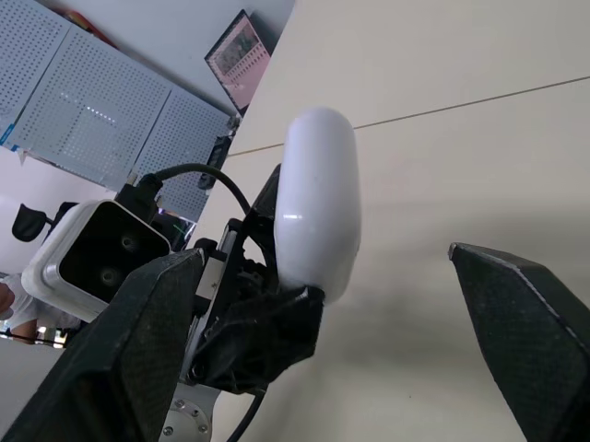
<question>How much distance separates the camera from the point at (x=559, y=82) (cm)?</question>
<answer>roughly 21.9cm</answer>
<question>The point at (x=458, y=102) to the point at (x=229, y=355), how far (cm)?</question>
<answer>roughly 26.5cm</answer>
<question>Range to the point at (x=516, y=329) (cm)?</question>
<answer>roughly 7.3cm</answer>
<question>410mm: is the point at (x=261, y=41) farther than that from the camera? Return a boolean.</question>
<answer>true</answer>
